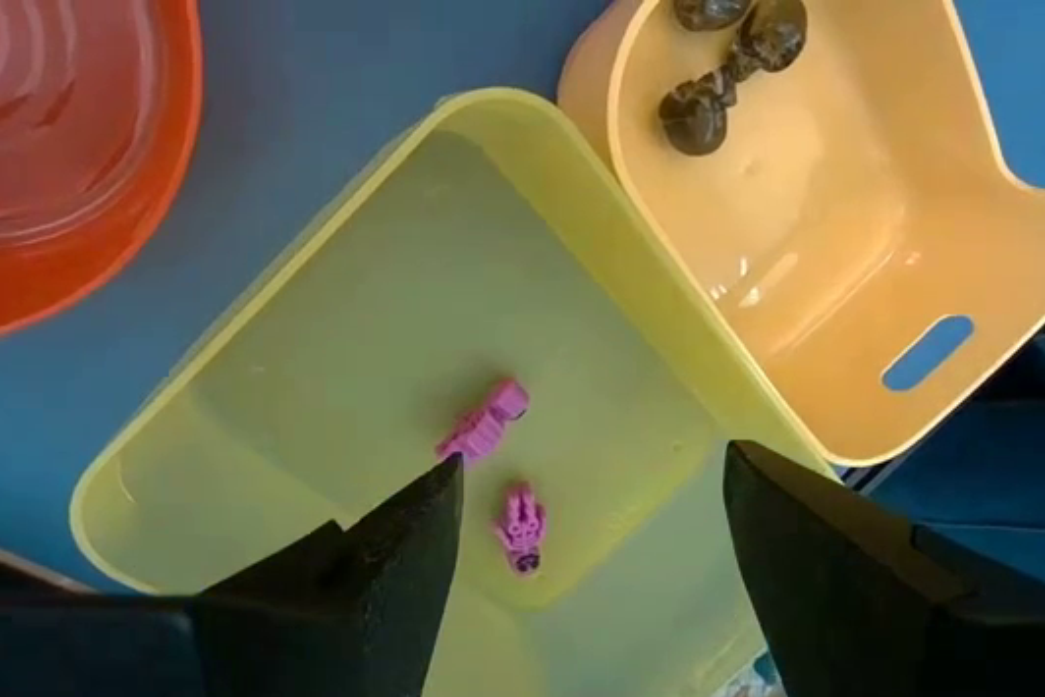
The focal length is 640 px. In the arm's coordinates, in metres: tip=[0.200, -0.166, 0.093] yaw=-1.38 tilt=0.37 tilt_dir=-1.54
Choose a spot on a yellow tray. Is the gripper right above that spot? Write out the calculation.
Yellow tray: at (429, 297)
Where the gripper would land: (438, 304)
Error right in the image ≈ -0.003 m
Error up in the image ≈ 0.002 m
Image right, in the arm's axes = (cos(yaw), sin(yaw)) = (cos(-1.38), sin(-1.38)) = (0.190, -0.982)
Image up, in the arm's axes = (-sin(yaw), cos(yaw)) = (0.982, 0.190)
Move = error right · image right + error up · image up = -0.003 · (0.190, -0.982) + 0.002 · (0.982, 0.190) = (0.001, 0.003) m
Goal = tip + move = (0.200, -0.166) + (0.001, 0.003) = (0.201, -0.163) m
Length of the move = √(0.001² + 0.003²) = 0.003 m
Lined up (within 0.02 m)? 0.003 < 0.02, so yes
